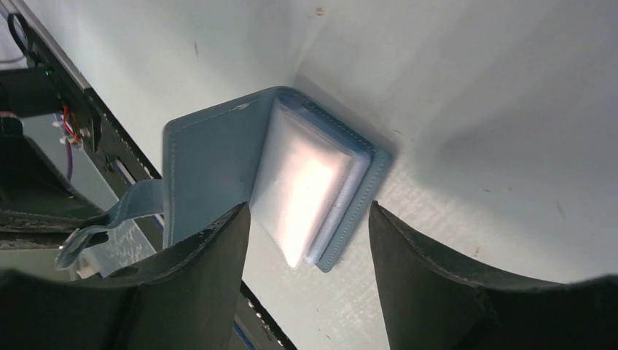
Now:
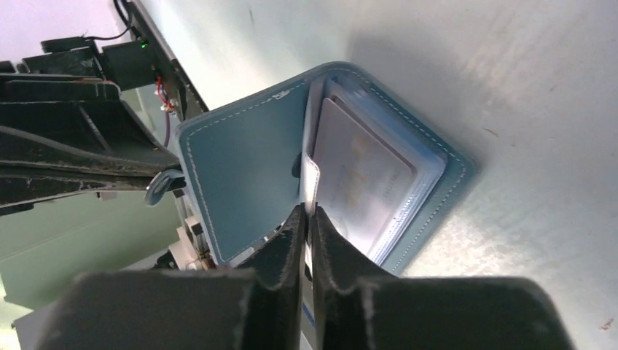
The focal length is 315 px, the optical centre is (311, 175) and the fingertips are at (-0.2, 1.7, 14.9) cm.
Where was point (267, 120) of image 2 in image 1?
[231, 126]
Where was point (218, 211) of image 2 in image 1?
[185, 203]
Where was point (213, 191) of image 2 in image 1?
[183, 184]
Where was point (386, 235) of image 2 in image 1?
[325, 228]
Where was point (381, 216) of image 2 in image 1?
[323, 206]
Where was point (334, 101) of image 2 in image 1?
[282, 117]
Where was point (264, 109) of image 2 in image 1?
[230, 116]
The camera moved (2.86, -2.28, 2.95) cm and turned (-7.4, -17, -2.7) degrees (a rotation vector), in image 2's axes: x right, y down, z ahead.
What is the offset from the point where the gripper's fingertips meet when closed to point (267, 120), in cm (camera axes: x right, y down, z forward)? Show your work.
In image 1: (231, 126)
Lens distortion: small
With the camera's turn undone = (231, 126) rotated by (7.4, 17, 2.7) degrees = (329, 84)
Disparity in x = 329 - 267 = 62 px
Pixels from centre = 329 - 311 = 18 px
Depth = (focal length * move right - pixels from centre * move ahead) / disparity = (315 * 2.86 - 18 * 2.95) / 62 = (900.9 - 53.1) / 62 = 847.8 / 62 = 13.7 cm
Right of the camera = (x - centre x) * depth / focal length = (267 - 311) * 13.7 / 315 = -1.9 cm
Down from the camera = (y - centre y) * depth / focal length = (120 - 175) * 13.7 / 315 = -2.4 cm
Offset = (right, down, depth) - fingertips = (-1.9, -2.4, 13.7) - (-0.2, 1.7, 14.9) = (-1.7, -4.1, -1.2) cm
Between the fingers? no
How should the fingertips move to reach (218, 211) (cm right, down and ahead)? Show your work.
In image 1: (185, 203)
Lens distortion: small
With the camera's turn undone = (185, 203) rotated by (7.4, 17, 2.7) degrees = (285, 158)
Disparity in x = 285 - 218 = 67 px
Pixels from centre = 285 - 311 = -26 px
Depth = (focal length * move right - pixels from centre * move ahead) / disparity = (315 * 2.86 - (-26) * 2.95) / 67 = (900.9 - (-76.7)) / 67 = 977.6 / 67 = 14.6 cm
Right of the camera = (x - centre x) * depth / focal length = (218 - 311) * 14.6 / 315 = -4.3 cm
Down from the camera = (y - centre y) * depth / focal length = (211 - 175) * 14.6 / 315 = 1.7 cm
Offset = (right, down, depth) - fingertips = (-4.3, 1.7, 14.6) - (-0.2, 1.7, 14.9) = (-4.1, 0.0, -0.3) cm
Between the fingers? maybe
